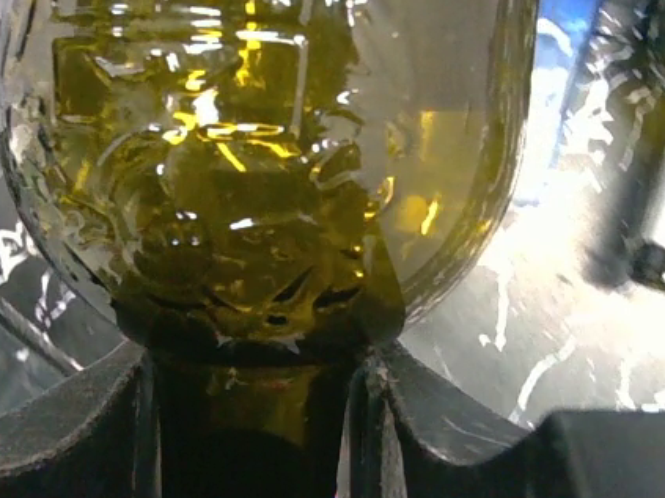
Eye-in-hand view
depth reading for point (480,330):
0.36 m
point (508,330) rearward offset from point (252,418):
0.25 m
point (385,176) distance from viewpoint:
0.09 m
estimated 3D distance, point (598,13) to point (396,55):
0.25 m
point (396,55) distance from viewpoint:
0.09 m
